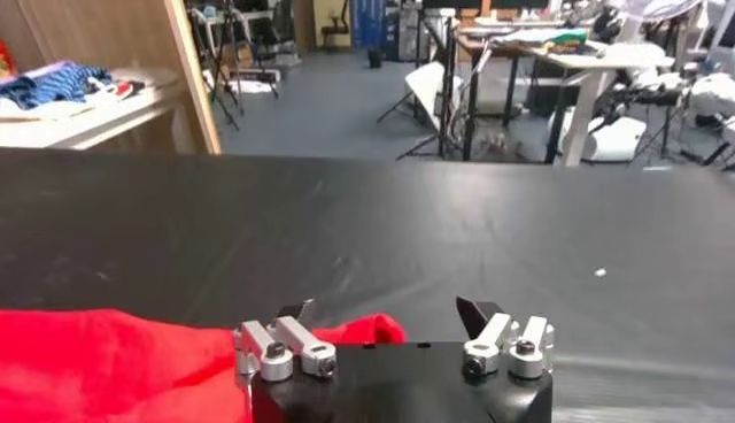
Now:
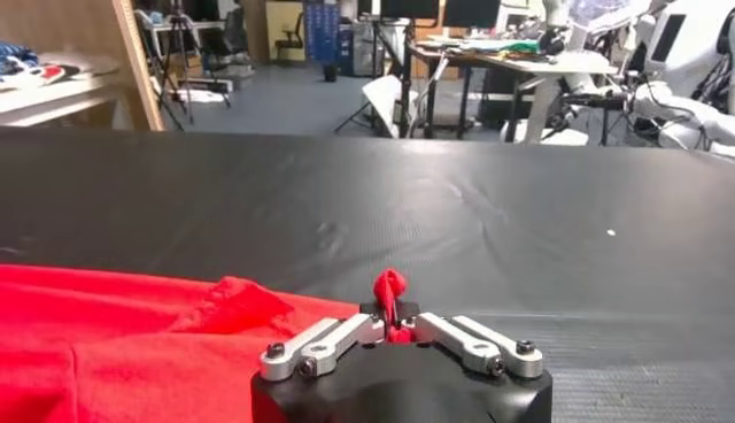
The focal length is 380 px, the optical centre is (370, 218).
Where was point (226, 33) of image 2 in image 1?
[275, 23]
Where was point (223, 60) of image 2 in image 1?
[271, 49]
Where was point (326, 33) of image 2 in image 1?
[372, 17]
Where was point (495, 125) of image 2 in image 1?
[544, 112]
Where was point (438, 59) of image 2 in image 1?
[480, 50]
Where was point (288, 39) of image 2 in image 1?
[334, 25]
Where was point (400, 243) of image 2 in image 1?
[406, 278]
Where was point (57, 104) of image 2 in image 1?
[127, 118]
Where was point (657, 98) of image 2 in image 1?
[717, 93]
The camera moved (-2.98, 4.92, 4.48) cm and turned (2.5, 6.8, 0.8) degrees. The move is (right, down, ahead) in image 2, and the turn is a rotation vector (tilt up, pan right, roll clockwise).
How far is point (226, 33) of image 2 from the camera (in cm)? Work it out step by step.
Match in image 1: (275, 23)
Lens distortion: small
With the camera's turn undone = (275, 23) rotated by (-2.5, -6.8, -0.8) degrees = (225, 38)
Disparity in y = 38 - 33 = 5 px, too small to triangulate
Depth: about 532.1 cm
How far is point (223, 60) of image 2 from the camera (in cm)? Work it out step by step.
Match in image 1: (271, 49)
Lens distortion: small
With the camera's turn undone = (271, 49) rotated by (-2.5, -6.8, -0.8) degrees = (221, 64)
Disparity in y = 64 - 60 = 4 px, too small to triangulate
Depth: about 544.4 cm
